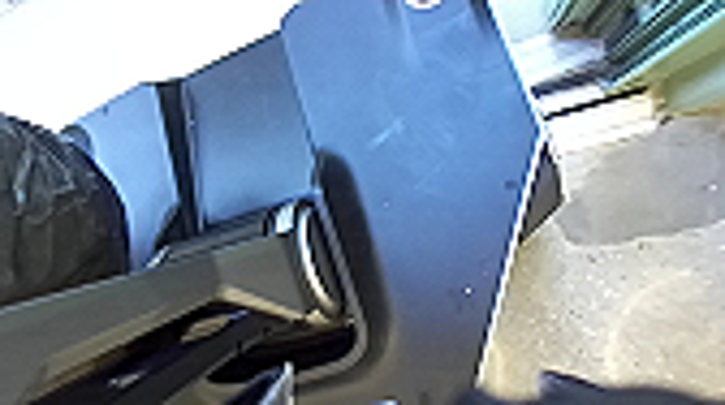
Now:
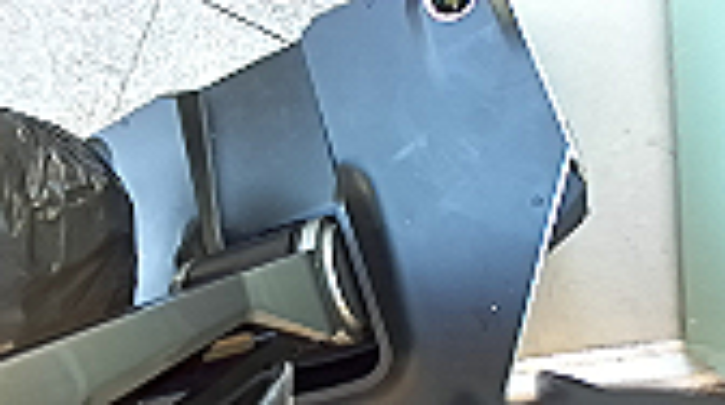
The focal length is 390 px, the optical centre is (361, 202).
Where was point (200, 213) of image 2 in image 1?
[180, 200]
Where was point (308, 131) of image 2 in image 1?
[289, 118]
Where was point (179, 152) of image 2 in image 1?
[158, 139]
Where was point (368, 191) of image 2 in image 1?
[346, 178]
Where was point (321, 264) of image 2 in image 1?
[295, 246]
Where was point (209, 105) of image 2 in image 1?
[191, 92]
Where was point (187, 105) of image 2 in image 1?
[169, 92]
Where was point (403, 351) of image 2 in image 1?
[380, 332]
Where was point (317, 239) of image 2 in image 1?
[291, 221]
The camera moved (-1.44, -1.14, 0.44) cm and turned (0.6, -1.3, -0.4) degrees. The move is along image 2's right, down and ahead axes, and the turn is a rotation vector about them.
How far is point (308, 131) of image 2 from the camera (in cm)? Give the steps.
Match in image 1: (289, 118)
Lens distortion: small
Corrected for the turn = (289, 118) rotated by (-0.6, 1.3, 0.4) degrees = (299, 122)
Shift in x = 299 - 308 = -9 px, too small to triangulate
Estimated depth: about 49.1 cm
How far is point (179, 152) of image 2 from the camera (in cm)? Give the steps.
Match in image 1: (158, 139)
Lens distortion: small
Corrected for the turn = (158, 139) rotated by (-0.6, 1.3, 0.4) degrees = (170, 143)
Shift in x = 170 - 179 = -9 px, too small to triangulate
Estimated depth: about 54.6 cm
